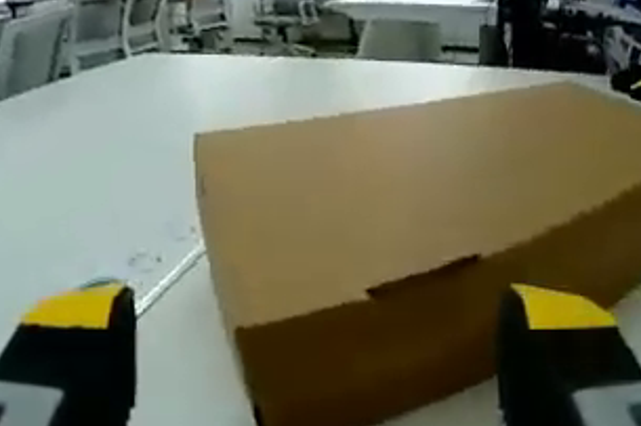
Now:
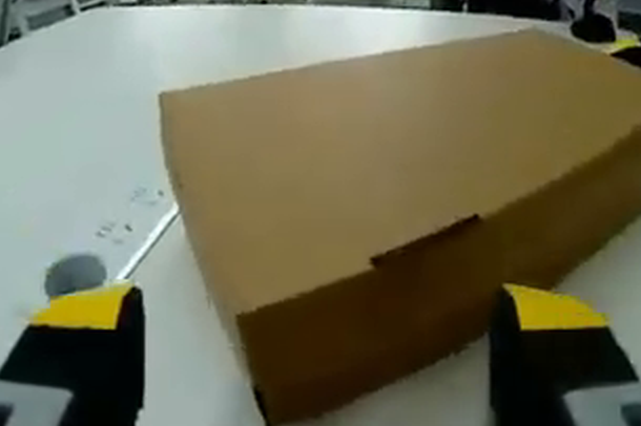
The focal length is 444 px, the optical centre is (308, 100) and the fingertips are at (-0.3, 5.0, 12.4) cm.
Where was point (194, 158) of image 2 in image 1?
[220, 193]
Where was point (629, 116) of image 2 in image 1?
out of view
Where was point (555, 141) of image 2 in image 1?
[575, 186]
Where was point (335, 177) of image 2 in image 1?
[353, 214]
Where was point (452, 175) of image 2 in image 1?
[472, 215]
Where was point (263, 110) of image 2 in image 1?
[293, 152]
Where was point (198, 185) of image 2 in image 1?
[220, 216]
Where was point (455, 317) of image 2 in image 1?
[461, 348]
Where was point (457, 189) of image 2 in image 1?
[471, 229]
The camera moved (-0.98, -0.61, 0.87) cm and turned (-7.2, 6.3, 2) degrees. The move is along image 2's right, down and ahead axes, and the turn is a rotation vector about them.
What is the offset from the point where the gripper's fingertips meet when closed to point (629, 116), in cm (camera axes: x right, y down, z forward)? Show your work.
In image 1: out of view, so can't triangulate
Depth ≈ 18.4 cm
Right of the camera ≈ 16.5 cm
Down from the camera ≈ 0.8 cm
From the fingertips = (right, down, depth) − fingertips = (16.5, 0.8, 18.4) − (-0.3, 5.0, 12.4) = (16.8, -4.2, 6.0) cm
Between the fingers? no
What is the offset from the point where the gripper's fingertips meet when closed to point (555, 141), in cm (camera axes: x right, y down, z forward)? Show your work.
In image 1: (575, 186)
Lens distortion: too large to triangulate
Depth ≈ 16.9 cm
Right of the camera ≈ 10.6 cm
Down from the camera ≈ 1.8 cm
From the fingertips = (right, down, depth) − fingertips = (10.6, 1.8, 16.9) − (-0.3, 5.0, 12.4) = (10.9, -3.2, 4.5) cm
Between the fingers? no
